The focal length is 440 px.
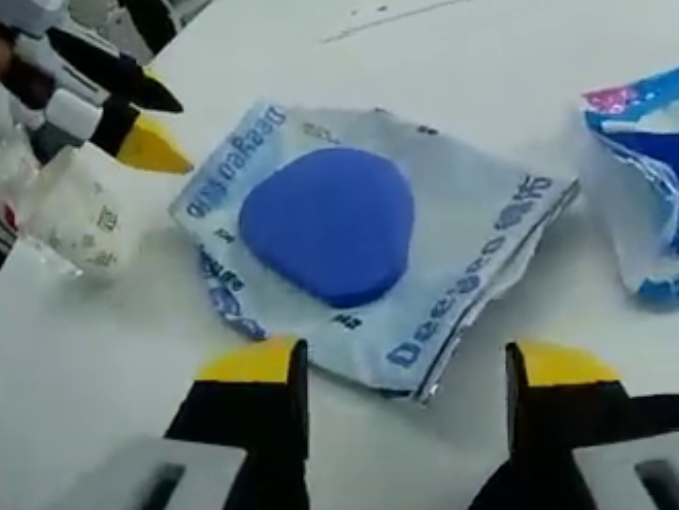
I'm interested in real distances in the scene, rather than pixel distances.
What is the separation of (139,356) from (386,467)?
16.0cm

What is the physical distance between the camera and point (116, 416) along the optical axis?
21.1 cm

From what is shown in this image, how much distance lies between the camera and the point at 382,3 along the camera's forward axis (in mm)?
367

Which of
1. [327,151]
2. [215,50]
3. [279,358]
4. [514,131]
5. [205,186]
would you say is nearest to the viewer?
[279,358]

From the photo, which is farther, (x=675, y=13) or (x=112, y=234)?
(x=112, y=234)

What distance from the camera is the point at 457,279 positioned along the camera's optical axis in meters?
0.142

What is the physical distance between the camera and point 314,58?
353mm

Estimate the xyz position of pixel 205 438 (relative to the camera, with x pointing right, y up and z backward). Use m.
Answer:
(-0.027, -0.038, -0.079)

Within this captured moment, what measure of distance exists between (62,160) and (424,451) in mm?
278

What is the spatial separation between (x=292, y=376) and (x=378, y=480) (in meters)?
0.067

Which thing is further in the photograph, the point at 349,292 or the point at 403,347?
the point at 349,292

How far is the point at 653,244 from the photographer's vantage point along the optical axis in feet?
0.370

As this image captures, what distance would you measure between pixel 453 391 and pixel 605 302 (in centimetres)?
6.0

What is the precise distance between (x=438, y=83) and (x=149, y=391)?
0.245m

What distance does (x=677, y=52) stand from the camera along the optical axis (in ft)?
0.535

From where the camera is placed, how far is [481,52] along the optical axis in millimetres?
244

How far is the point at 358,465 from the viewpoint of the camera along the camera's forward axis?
14.2cm

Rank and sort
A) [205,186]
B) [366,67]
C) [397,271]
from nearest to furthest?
[397,271] < [205,186] < [366,67]

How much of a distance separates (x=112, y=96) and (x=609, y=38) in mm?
289

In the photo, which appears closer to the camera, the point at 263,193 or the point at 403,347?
the point at 403,347

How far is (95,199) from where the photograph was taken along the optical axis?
25.9 cm

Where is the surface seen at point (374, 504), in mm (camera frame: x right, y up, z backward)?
(8, -86, -130)

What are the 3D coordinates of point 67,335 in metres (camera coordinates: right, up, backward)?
(-0.208, -0.073, -0.283)
